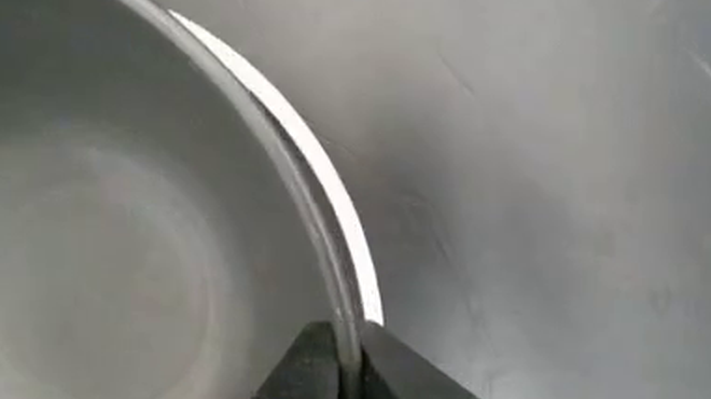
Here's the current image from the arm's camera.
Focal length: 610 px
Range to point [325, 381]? 7.8 centimetres
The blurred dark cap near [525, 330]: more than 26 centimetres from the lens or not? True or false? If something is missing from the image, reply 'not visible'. not visible
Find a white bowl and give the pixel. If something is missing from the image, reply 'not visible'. [340, 213]
